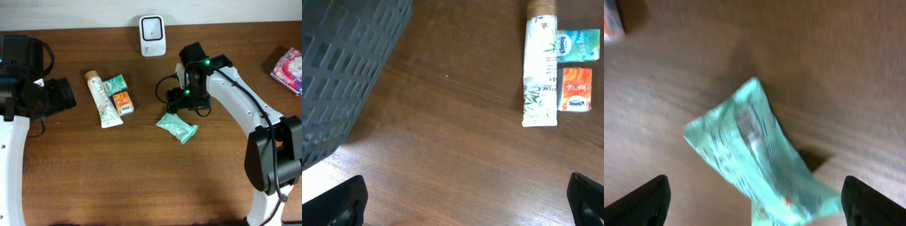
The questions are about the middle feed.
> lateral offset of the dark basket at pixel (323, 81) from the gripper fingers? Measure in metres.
0.160m left
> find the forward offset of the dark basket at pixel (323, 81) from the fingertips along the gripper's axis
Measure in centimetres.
around 14.5cm
